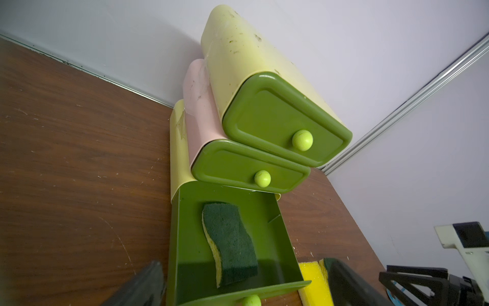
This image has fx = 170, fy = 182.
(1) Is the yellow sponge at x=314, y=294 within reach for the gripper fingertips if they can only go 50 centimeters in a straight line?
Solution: yes
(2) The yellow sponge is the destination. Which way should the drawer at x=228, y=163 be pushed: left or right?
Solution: right
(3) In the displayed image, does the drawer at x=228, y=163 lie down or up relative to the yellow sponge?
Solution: up
